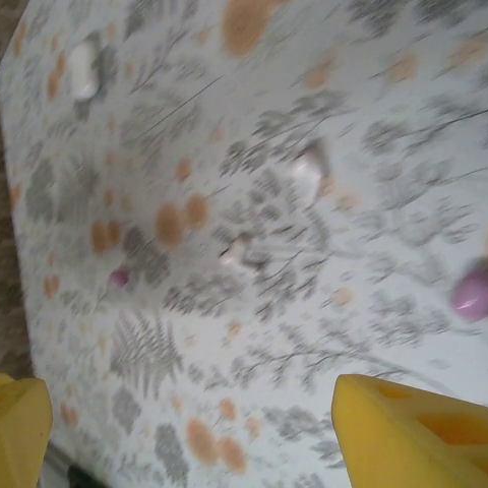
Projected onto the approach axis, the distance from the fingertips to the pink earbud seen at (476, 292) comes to 75 millimetres.
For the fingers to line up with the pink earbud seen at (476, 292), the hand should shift 125 millimetres right.
